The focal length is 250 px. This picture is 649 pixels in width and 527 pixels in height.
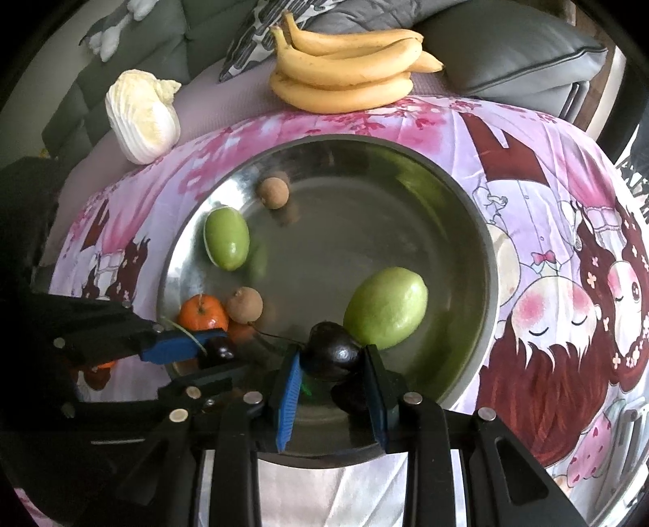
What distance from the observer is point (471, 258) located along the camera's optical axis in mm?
134

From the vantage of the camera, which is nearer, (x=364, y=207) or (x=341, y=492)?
(x=341, y=492)

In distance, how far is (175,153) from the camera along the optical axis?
291 millimetres

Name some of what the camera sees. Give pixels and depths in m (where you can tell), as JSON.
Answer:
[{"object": "pale cabbage", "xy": [142, 116]}, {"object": "tangerine", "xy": [203, 314], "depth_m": 0.155}, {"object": "round steel tray", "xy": [479, 227], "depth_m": 0.130}, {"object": "green fruit", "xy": [385, 308], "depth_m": 0.125}]

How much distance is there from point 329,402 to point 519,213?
21.0cm

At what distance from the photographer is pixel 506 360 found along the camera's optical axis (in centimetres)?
12.8

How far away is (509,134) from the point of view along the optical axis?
0.19 m

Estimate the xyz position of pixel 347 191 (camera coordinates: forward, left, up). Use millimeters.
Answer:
(197, -15, 78)

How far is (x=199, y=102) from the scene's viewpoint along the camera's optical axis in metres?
0.34

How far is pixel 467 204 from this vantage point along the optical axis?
0.14 m

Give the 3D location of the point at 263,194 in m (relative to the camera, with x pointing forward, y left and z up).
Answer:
(0.194, 0.055, 0.077)

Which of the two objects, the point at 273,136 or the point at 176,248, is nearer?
the point at 176,248

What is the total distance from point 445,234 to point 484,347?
0.268ft

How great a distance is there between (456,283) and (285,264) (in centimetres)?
12.2

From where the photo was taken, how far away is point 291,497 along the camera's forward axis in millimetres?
124

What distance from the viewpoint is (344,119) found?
0.23m

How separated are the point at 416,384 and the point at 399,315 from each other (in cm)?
4.5

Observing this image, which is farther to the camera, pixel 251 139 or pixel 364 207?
pixel 251 139
